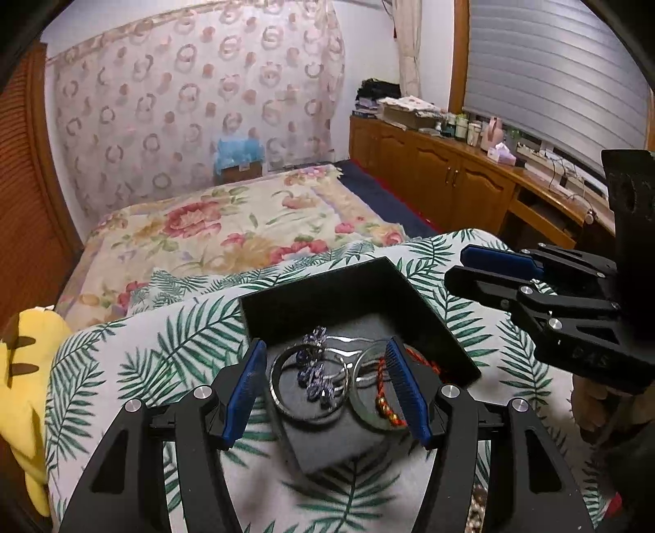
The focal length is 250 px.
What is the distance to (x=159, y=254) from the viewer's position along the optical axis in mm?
743

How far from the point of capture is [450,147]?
1168mm

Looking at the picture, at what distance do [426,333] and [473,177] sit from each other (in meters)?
1.303

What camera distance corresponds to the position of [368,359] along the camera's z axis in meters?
0.188

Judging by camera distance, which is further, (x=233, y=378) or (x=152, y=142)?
(x=152, y=142)

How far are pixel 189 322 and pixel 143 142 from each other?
6.096 ft

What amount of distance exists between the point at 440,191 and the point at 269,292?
1468mm

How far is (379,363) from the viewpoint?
189 mm

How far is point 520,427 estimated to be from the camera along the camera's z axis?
50 mm

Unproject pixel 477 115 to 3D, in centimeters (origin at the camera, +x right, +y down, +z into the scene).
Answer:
(107.4, -117.0, 127.8)

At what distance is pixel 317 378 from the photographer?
17.7cm

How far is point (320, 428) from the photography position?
159mm

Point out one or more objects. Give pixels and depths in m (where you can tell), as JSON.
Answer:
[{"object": "jewelled hairpin", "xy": [313, 375], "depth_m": 0.179}, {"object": "black box", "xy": [328, 304], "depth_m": 0.209}, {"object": "pale bangle", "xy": [360, 406]}, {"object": "soft red cord", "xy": [380, 400]}, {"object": "silver cuff", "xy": [276, 388], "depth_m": 0.180}]

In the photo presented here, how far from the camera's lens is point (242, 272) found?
678 millimetres

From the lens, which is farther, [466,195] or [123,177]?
[123,177]

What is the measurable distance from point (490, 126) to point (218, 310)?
161.2 centimetres

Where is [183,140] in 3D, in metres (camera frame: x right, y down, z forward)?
(-1.040, -1.004, 1.404)

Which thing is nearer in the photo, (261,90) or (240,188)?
(240,188)
